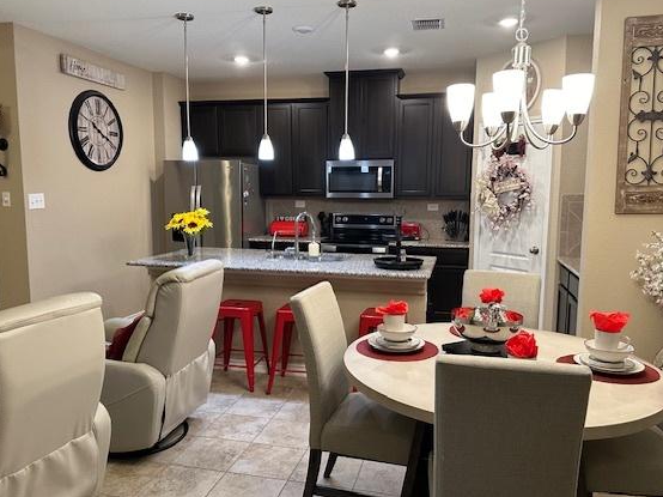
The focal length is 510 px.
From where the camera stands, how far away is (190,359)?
2.87 meters

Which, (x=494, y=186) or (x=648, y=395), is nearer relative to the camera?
(x=648, y=395)

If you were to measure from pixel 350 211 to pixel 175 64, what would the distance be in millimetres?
2381

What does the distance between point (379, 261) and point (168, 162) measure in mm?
2878

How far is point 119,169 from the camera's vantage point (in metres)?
5.11

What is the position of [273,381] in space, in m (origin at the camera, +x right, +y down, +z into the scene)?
(-0.41, 0.93, 3.57)

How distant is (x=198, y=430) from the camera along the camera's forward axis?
2.97 metres

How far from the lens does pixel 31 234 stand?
4.07m

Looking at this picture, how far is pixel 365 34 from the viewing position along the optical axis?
4088 mm

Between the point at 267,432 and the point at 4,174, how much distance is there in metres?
2.93

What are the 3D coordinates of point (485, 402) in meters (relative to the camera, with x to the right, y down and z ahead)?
(0.38, 0.38, 1.26)

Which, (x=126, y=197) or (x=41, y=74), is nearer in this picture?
(x=41, y=74)

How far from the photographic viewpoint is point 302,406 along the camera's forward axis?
3283 millimetres

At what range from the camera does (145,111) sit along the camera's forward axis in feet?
18.1

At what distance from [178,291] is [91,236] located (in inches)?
106

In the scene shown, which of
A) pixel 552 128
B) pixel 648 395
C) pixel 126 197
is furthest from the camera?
pixel 126 197

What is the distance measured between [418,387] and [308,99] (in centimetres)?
434

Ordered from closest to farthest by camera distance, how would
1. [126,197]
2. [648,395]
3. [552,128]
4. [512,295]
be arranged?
[648,395] → [552,128] → [512,295] → [126,197]

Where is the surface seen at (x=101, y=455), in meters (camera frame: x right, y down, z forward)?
(-0.96, 0.87, 2.14)

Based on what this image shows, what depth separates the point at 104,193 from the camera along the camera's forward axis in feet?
16.1

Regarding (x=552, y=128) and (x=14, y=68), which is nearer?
(x=552, y=128)

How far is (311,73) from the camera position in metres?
5.58

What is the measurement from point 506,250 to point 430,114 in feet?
5.31
